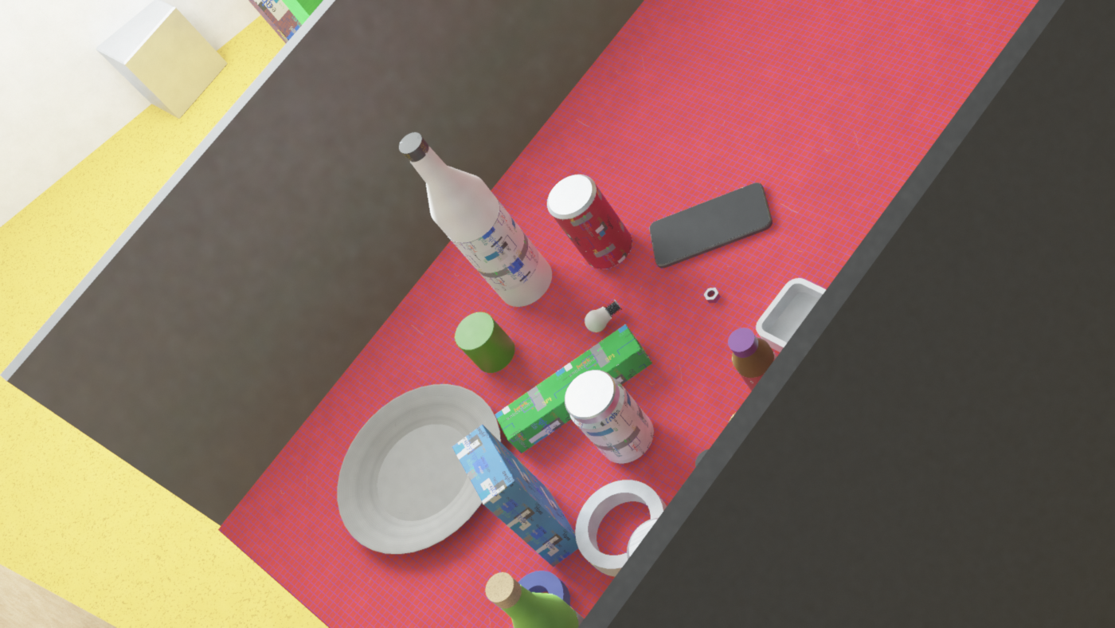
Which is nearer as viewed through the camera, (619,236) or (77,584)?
(619,236)

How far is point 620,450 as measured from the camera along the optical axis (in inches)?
64.55

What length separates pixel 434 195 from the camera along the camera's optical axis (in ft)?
5.62

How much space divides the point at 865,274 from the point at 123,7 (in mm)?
2960

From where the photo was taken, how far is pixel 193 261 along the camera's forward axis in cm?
194.2

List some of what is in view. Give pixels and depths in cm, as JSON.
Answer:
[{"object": "jar", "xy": [608, 416], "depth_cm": 159.4}, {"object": "bottle", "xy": [480, 226], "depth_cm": 174.0}]

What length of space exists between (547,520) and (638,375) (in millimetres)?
239

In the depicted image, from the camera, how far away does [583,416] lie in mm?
1589

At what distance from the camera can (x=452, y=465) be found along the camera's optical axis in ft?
5.82

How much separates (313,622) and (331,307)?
81.8cm

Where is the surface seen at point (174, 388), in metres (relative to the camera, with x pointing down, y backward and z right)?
(0.103, -1.997, -0.530)

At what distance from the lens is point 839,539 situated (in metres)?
1.24

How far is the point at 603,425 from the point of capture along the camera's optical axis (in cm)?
159.6

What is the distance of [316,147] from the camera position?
6.597 ft

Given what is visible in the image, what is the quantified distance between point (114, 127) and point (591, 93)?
2.19 meters

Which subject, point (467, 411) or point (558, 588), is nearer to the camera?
point (558, 588)

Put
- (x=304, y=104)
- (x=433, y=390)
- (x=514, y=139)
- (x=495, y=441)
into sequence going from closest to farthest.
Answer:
1. (x=495, y=441)
2. (x=433, y=390)
3. (x=304, y=104)
4. (x=514, y=139)

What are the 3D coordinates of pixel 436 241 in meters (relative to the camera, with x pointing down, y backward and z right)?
(-0.113, -2.234, -0.188)
